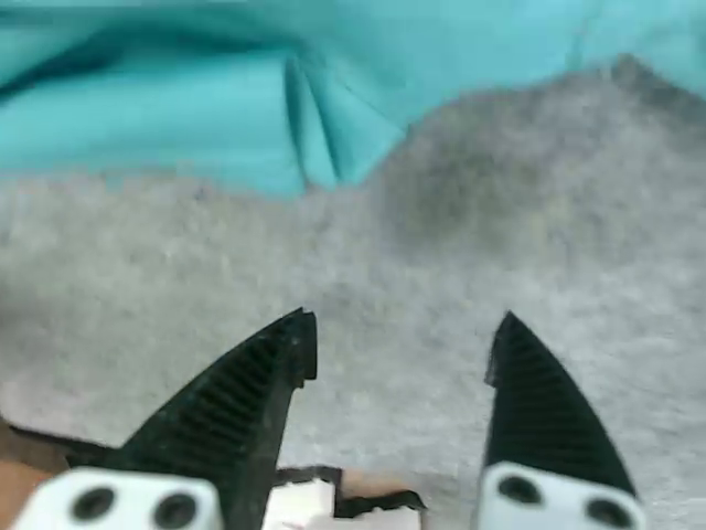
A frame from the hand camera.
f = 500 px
**Distance of the teal shirt at [222, 99] from the lens (centimetres)? Round it. Just the number.**
11

**Camera-to-point [235, 454] range (centimetres)? Round it. Just the number.**
9

**Any idea how far the teal shirt at [222, 99] is from point [438, 505] (centimetres)? Round it. Just the number.**
24

**Depth-wise, which is further back, point [653, 166] or point [138, 370]?**
point [138, 370]

**Please report the distance between the lens and point [114, 151]. In centimetres, please. Round it. Just the number.**
12

**From the camera, how far is point [106, 251] (centimetres)? Round it. Just the number.**
15

**the depth at point [438, 505] (centimetres)? Round it. Just the number.**
26

